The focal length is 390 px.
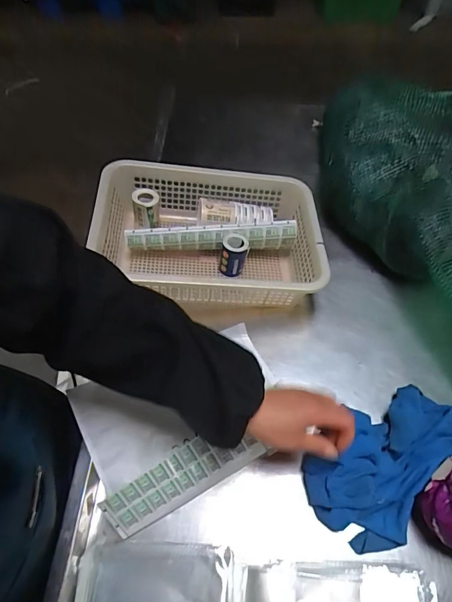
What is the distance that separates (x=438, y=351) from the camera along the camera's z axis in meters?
0.607

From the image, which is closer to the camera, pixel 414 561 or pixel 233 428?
pixel 233 428

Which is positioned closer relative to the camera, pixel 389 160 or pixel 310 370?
pixel 310 370

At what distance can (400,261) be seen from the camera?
694 mm

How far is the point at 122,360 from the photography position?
0.386 metres

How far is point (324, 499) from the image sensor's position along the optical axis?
1.508 feet

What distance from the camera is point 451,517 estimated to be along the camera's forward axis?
1.322ft

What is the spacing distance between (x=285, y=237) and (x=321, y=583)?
1.860 feet

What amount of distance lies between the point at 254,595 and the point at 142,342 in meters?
0.322

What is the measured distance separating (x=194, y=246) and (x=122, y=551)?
0.505 metres

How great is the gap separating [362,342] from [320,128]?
1031mm

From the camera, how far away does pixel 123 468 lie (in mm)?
510

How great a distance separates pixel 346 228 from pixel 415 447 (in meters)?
0.477

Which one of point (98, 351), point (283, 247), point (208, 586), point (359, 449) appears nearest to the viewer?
point (98, 351)

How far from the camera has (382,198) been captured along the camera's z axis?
75.9 centimetres

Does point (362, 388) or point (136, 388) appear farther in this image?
point (362, 388)

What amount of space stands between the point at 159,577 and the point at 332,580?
0.676 ft

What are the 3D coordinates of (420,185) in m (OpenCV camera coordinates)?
(0.352, -0.206, 0.720)

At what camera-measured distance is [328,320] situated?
2.251ft

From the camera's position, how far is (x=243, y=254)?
2.309 feet

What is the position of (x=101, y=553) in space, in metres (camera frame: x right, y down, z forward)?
(-0.153, 0.311, 0.454)

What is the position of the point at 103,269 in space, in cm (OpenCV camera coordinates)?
(-12.0, -2.9, 39.6)

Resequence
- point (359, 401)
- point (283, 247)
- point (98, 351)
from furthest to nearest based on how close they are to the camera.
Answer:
1. point (283, 247)
2. point (359, 401)
3. point (98, 351)
